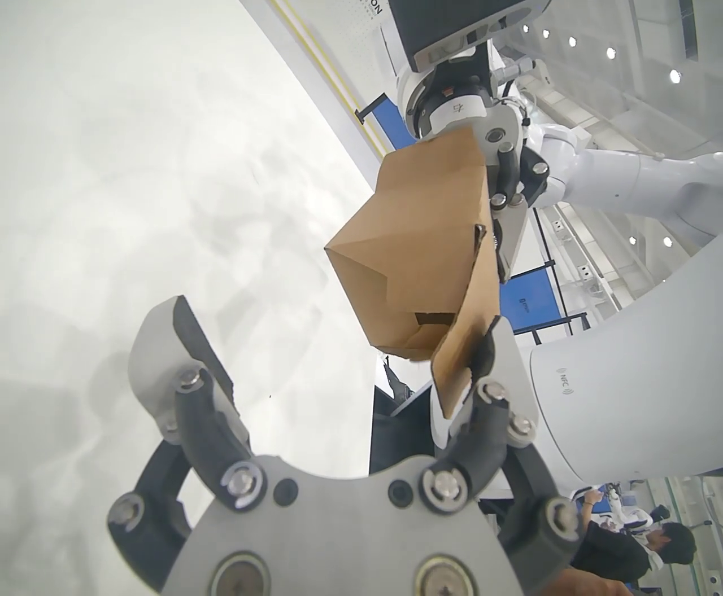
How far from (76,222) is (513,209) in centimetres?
28.7

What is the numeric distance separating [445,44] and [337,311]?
12.49 inches

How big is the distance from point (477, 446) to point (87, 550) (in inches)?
8.19

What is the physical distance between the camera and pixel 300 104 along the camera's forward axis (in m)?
0.50

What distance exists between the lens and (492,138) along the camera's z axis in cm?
16.9

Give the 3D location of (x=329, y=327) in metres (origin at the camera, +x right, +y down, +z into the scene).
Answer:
(-0.021, 0.033, 0.371)

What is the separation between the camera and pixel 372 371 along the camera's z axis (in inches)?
16.72

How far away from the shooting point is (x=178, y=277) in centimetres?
22.4

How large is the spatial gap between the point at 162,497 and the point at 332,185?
1.714ft

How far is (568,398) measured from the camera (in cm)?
34.5

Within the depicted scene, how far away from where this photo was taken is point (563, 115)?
4650mm

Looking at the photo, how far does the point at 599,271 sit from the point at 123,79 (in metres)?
6.21

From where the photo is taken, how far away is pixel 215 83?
331 millimetres

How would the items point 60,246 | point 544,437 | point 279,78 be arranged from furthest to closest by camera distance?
point 279,78 → point 544,437 → point 60,246

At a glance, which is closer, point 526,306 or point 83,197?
point 83,197

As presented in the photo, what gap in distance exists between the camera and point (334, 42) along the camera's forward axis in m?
2.29

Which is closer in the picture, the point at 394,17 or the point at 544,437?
the point at 394,17

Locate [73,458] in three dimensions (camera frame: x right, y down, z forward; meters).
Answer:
(-0.152, 0.087, 0.138)

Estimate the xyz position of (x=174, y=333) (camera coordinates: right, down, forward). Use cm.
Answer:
(-5.5, 1.0, 8.5)

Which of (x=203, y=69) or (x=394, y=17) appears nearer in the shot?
(x=394, y=17)

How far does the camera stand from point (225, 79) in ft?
1.14

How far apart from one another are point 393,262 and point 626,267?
6.35 metres

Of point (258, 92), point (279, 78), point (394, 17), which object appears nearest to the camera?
point (394, 17)
